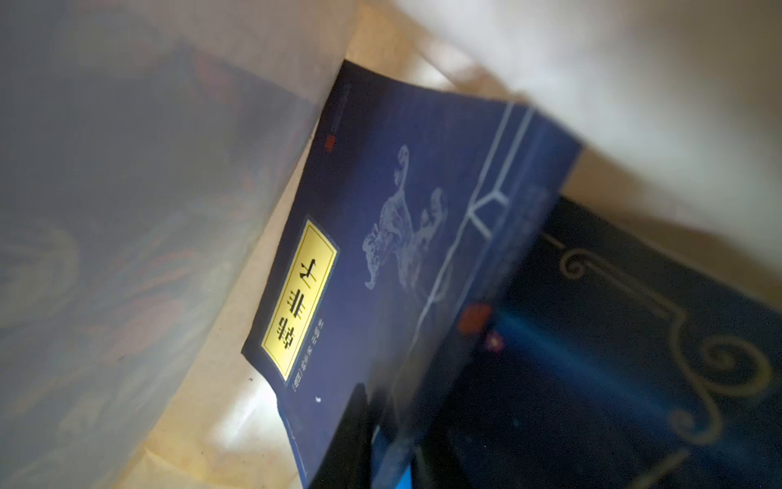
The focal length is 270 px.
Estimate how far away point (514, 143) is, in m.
0.066
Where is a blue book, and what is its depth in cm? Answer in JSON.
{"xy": [436, 174], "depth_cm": 8.1}
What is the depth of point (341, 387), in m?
0.105
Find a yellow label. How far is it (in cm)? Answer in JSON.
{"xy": [308, 272], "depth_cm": 12.6}
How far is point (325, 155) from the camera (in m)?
0.123
